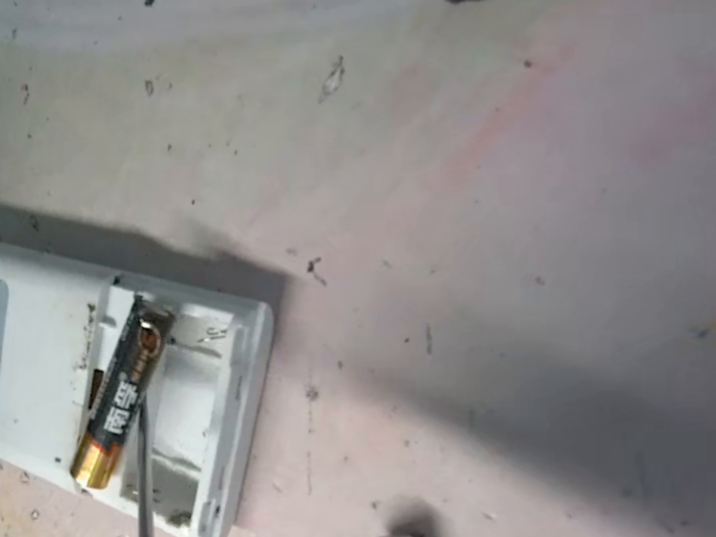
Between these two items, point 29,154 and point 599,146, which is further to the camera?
point 29,154

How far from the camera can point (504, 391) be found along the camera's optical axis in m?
0.14

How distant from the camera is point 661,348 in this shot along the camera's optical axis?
139 millimetres

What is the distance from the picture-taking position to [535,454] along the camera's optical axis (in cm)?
14.2

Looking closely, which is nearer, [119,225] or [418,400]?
[418,400]

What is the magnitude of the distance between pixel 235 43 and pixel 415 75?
0.04m

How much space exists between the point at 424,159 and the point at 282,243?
0.03m

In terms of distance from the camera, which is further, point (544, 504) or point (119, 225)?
point (119, 225)

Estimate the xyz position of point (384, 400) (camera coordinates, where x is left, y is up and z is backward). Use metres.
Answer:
(-0.005, -0.027, -0.151)

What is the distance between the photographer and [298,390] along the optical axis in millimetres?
157

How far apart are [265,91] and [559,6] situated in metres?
0.06

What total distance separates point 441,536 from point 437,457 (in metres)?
0.01

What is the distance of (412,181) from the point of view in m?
0.15

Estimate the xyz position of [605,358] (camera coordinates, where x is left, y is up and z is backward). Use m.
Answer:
(-0.042, -0.017, -0.141)

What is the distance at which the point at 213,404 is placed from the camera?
15.1 cm

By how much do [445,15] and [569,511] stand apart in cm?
9.2

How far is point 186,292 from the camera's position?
0.16m

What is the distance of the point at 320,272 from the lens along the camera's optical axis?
0.516ft

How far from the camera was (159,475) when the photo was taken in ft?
0.50

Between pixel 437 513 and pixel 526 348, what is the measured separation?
35mm

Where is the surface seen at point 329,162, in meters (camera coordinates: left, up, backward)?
(0.008, 0.020, -0.159)
